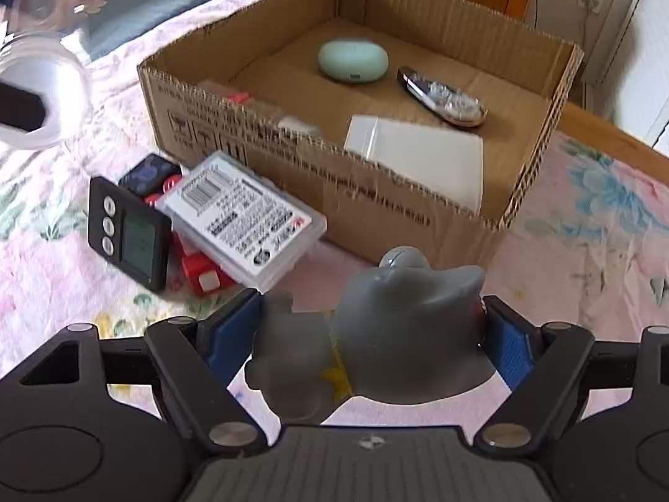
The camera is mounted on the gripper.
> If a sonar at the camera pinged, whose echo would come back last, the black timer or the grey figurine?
the black timer
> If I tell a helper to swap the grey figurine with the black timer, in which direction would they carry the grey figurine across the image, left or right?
left
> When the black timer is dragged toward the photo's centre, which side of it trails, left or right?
left
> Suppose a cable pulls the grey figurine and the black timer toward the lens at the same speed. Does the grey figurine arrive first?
yes
